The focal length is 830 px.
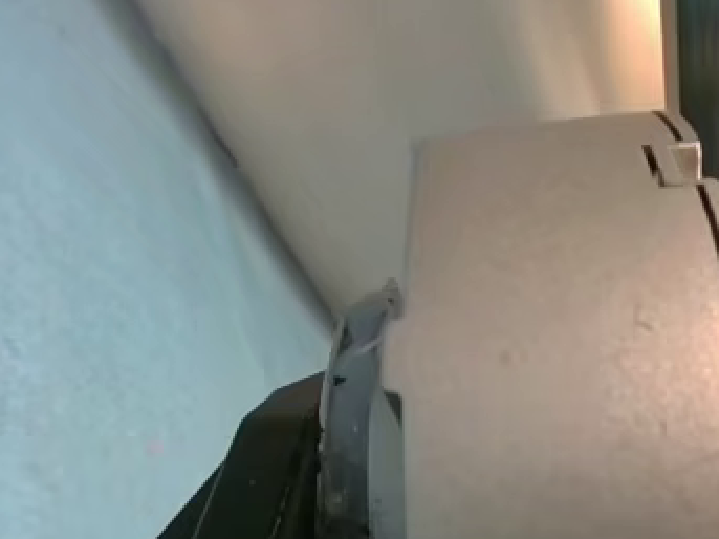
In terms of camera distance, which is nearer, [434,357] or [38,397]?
[434,357]

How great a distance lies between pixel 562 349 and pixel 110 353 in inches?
8.97

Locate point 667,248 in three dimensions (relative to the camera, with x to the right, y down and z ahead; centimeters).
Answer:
(2.8, -0.2, 7.1)

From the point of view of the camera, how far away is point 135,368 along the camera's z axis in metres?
0.285

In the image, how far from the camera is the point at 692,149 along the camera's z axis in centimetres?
8.3

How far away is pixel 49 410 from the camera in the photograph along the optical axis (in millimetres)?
226

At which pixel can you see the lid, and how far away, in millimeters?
(581, 416), 63 millimeters

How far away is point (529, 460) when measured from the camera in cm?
6.2

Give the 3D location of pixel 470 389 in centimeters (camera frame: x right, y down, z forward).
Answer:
(0.9, 1.0, 6.6)

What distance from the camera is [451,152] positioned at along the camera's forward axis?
0.287 feet

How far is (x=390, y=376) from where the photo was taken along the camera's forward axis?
0.223 feet

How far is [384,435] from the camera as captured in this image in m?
0.071

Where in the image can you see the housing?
[571, 458]

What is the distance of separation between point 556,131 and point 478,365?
32 millimetres

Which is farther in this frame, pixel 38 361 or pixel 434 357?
pixel 38 361

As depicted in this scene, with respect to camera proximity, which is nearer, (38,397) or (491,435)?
(491,435)

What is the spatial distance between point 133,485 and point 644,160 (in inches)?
8.06

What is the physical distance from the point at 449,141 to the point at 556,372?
0.033 m

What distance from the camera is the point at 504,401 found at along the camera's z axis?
0.065 metres
